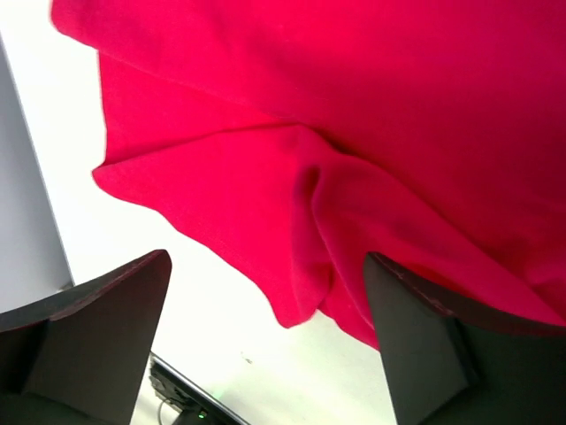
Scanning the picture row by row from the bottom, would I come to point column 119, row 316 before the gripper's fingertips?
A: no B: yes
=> B
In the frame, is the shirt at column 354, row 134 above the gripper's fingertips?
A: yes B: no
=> A
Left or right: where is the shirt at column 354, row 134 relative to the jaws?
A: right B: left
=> A
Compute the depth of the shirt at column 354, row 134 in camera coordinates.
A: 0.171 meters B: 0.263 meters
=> A
